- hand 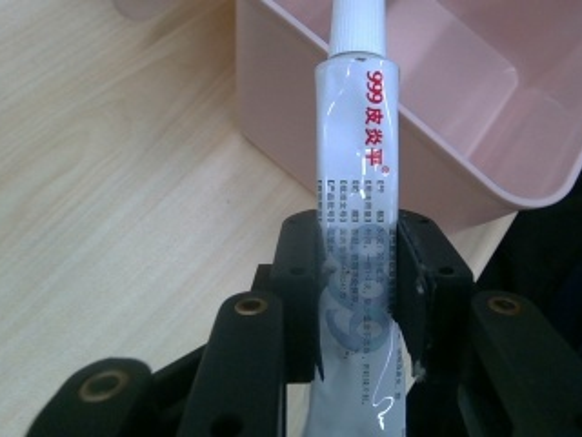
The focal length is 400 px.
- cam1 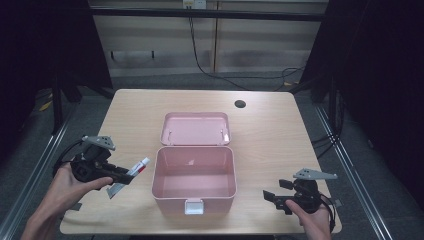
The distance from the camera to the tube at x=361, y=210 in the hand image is 0.10 m.
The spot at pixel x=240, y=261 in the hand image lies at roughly 0.24 m from the camera.
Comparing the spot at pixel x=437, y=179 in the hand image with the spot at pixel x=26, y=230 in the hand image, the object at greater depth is the spot at pixel x=26, y=230 in the hand image.
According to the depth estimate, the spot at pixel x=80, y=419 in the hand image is 0.05 m from the camera.
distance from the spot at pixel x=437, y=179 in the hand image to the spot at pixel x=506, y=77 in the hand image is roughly 0.22 m
